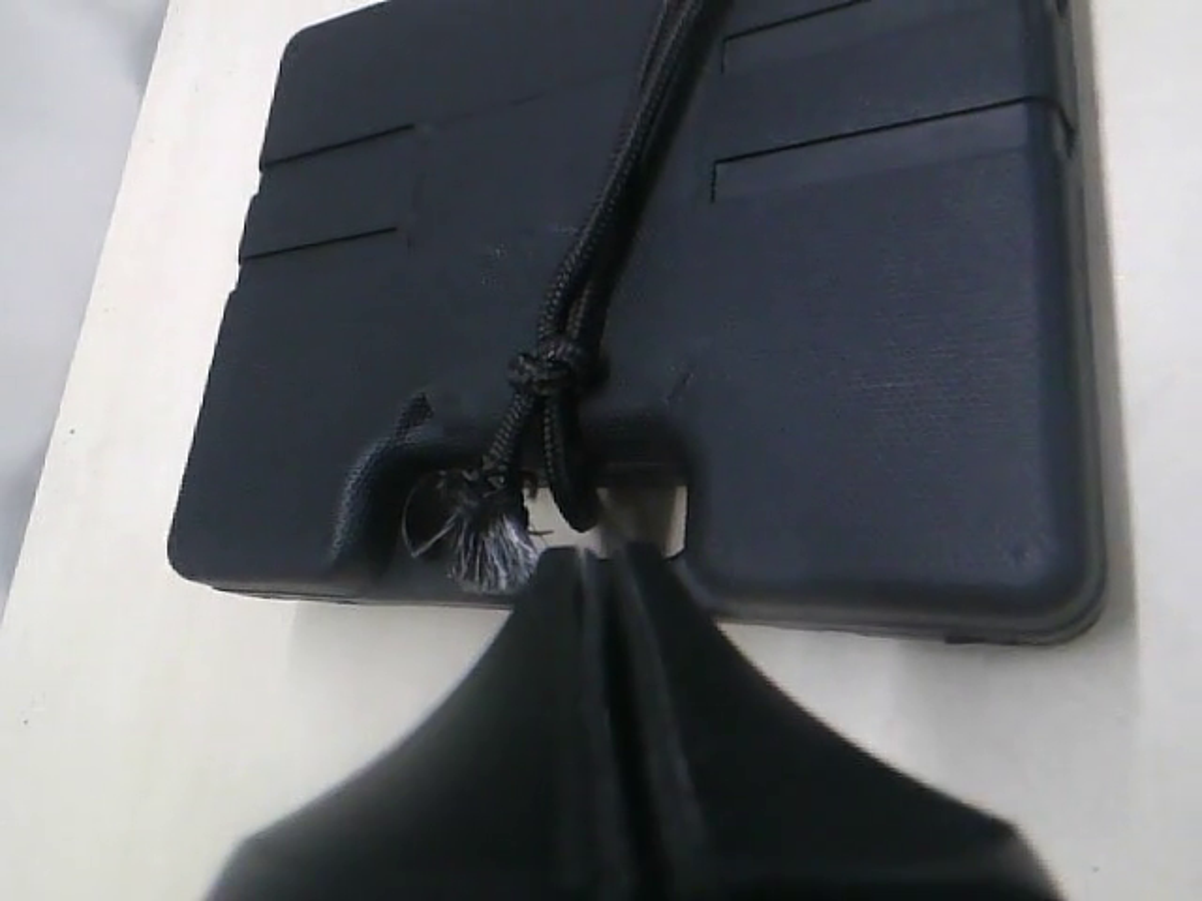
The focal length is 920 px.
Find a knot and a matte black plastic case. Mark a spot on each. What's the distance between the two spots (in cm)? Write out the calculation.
Knot: at (556, 370), depth: about 22.4 cm
Matte black plastic case: at (849, 338), depth: about 20.4 cm
Difference across the image: about 6.6 cm
Depth difference = 22.4 - 20.4 = 2.0 cm
Straight-line distance = sqrt(difference across the image^2 + depth difference^2) = sqrt(6.6^2 + 2.0^2) = 6.9 cm
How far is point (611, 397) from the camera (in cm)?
23.0
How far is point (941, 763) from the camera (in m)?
0.217
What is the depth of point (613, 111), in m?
0.257
